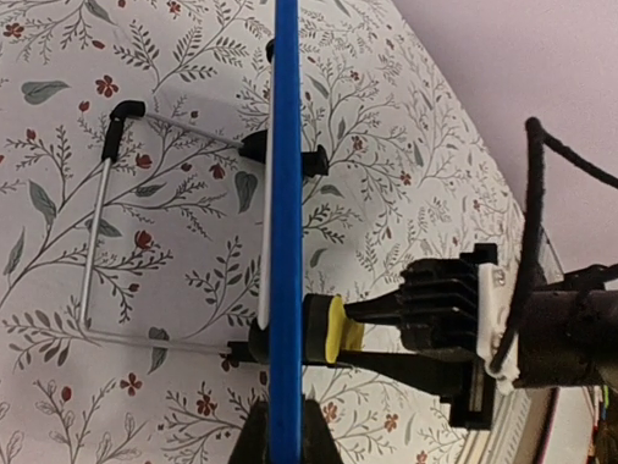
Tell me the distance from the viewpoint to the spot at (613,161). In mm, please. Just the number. 585
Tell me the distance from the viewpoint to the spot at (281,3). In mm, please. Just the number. 91
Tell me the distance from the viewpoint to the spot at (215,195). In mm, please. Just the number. 283
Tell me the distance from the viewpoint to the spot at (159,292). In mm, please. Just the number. 240
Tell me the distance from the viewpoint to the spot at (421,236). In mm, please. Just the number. 431
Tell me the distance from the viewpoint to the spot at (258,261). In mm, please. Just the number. 293
